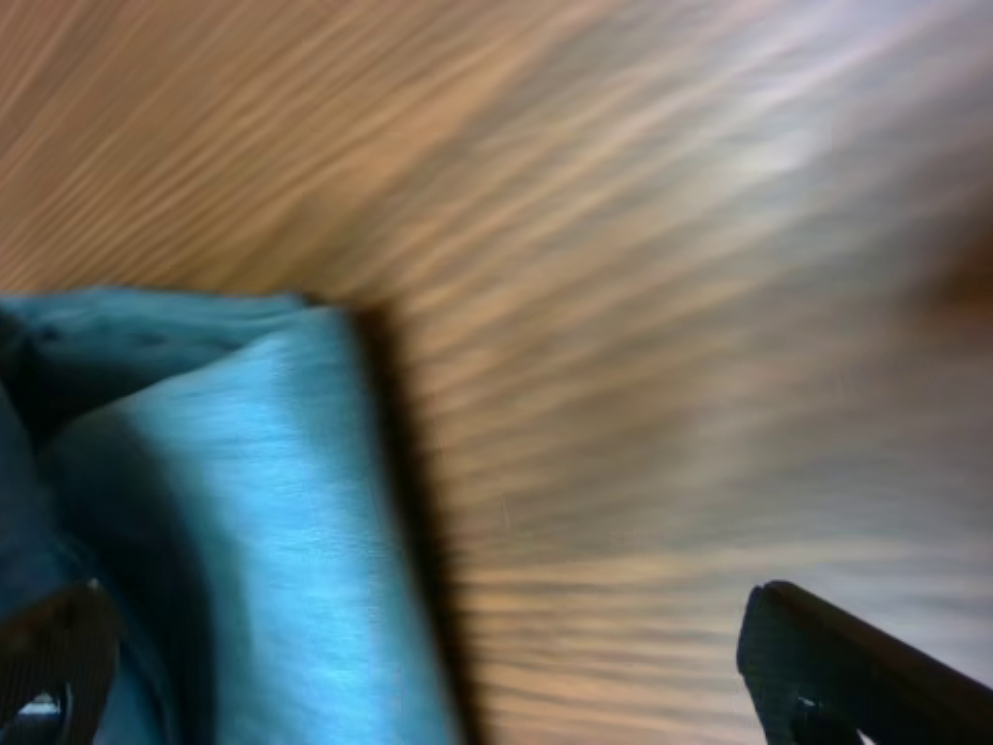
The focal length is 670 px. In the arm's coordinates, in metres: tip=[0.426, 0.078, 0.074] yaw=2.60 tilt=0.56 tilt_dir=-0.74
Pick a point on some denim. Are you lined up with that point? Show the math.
Denim: pixel (110, 433)
Going straight down, the gripper lands at: (605, 427)
Offset right in the picture ≈ -0.152 m
Offset up in the picture ≈ -0.026 m
Picture right, in the arm's axes = (cos(yaw), sin(yaw)) = (cos(2.60), sin(2.60)) = (-0.857, 0.516)
Picture up, in the arm's axes = (-sin(yaw), cos(yaw)) = (-0.516, -0.857)
Move = offset right × picture right + offset up × picture up = -0.152 × (-0.857, 0.516) + (-0.026) × (-0.516, -0.857) = (0.144, -0.056) m
New position = tip + move = (0.426, 0.078) + (0.144, -0.056) = (0.570, 0.022) m
Distance to move = √(0.144² + (-0.056)²) = 0.155 m
Lined up (within 0.02 m)? 0.155 ≥ 0.02, so no
